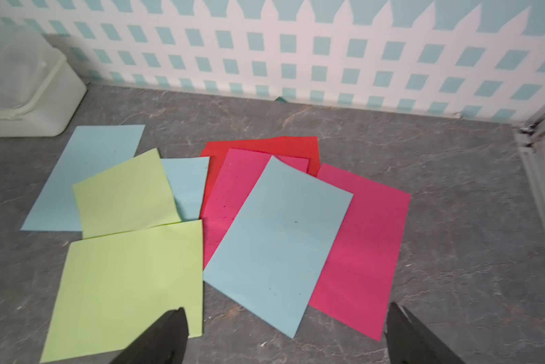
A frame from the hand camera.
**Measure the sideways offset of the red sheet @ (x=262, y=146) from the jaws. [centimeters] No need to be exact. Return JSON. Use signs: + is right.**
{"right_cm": -4}

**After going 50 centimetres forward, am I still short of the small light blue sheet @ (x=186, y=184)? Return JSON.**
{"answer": false}

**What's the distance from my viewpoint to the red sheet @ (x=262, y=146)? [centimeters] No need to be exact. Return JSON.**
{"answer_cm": 43}

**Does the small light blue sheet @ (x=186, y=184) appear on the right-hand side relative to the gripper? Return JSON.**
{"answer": false}

